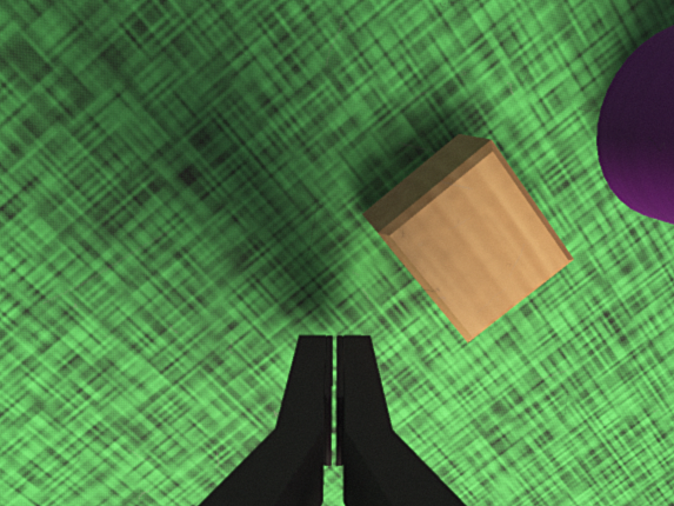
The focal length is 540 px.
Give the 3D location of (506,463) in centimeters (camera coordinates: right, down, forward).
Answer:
(4.7, 5.9, 14.9)

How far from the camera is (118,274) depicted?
0.122 meters

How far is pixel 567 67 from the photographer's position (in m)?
0.121

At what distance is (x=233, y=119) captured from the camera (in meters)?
0.116

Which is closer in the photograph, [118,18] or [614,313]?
[118,18]

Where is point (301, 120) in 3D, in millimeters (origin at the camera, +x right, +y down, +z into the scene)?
(-8, -29, 117)

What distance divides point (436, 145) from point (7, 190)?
3.68 inches

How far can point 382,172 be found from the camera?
12.3 centimetres

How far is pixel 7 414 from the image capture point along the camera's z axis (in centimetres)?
12.7

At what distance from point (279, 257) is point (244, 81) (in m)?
0.039

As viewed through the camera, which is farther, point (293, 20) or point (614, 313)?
point (614, 313)

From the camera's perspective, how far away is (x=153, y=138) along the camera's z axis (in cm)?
11.5

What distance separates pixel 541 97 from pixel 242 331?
0.290ft

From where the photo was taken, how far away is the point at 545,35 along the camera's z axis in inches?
4.68

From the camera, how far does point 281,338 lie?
5.14 inches

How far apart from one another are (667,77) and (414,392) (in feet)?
0.298

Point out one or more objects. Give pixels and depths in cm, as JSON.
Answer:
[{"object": "block", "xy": [469, 233], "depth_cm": 10.6}]

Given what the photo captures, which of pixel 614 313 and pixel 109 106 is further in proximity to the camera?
pixel 614 313
